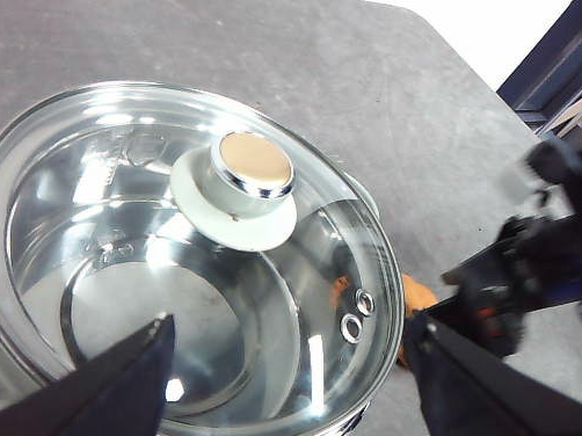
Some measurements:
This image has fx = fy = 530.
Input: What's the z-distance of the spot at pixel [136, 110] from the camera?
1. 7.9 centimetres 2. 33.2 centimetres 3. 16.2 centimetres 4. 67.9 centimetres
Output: 2. 33.2 centimetres
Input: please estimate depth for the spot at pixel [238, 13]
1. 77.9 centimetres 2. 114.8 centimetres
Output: 1. 77.9 centimetres
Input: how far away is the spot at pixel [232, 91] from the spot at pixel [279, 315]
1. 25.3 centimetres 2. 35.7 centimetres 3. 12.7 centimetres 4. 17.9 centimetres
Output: 2. 35.7 centimetres
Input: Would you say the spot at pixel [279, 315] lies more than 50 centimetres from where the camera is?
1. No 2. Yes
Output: 1. No
